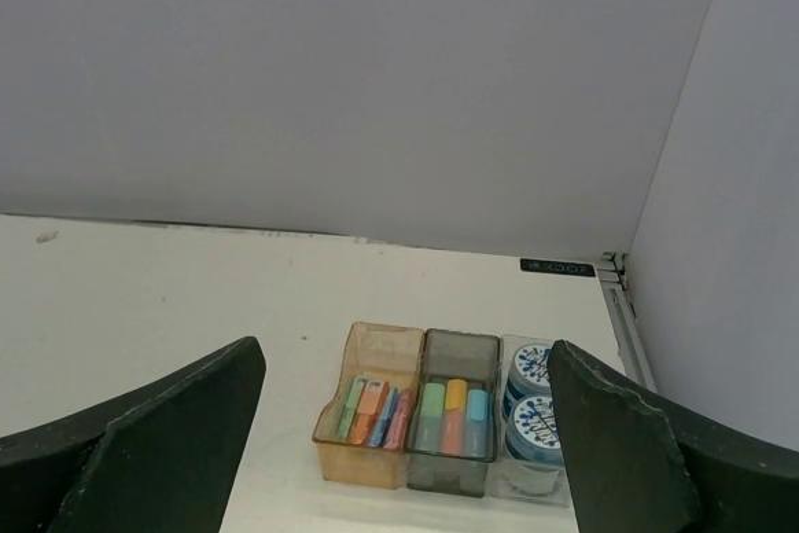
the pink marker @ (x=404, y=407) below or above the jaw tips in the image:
below
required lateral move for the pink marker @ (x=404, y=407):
left
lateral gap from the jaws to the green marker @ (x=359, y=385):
6.9 cm to the left
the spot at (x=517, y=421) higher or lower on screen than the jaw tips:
lower
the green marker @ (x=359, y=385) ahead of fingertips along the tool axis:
20.7 cm
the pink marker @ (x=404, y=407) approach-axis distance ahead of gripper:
17.9 cm
